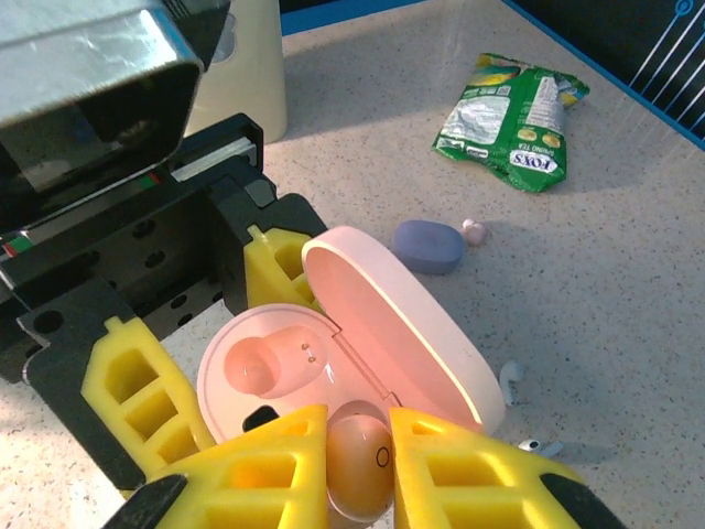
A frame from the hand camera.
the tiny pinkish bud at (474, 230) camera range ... 38.3 centimeters
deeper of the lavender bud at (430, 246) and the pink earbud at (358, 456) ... The lavender bud
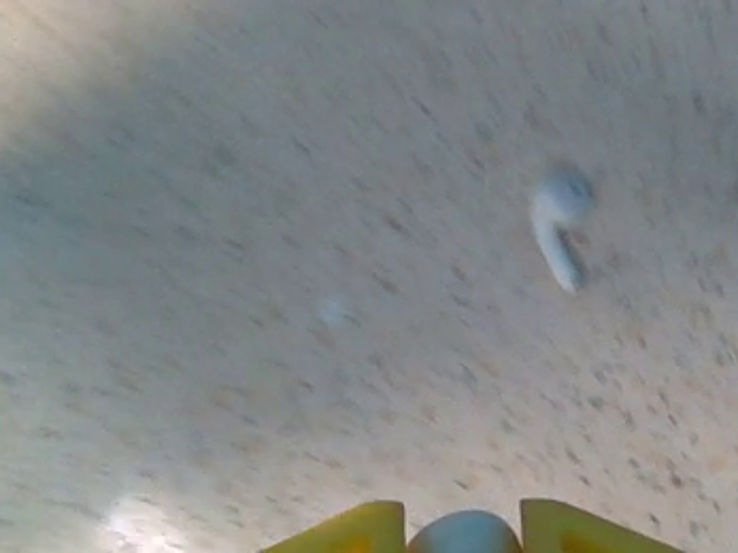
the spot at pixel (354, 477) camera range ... 24.6 centimeters
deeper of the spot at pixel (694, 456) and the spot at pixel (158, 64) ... The spot at pixel (158, 64)
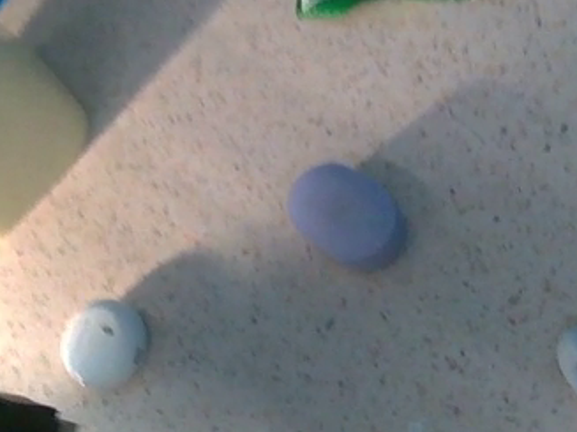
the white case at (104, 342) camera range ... 35.9 centimeters
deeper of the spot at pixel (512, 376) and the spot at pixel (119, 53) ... The spot at pixel (119, 53)
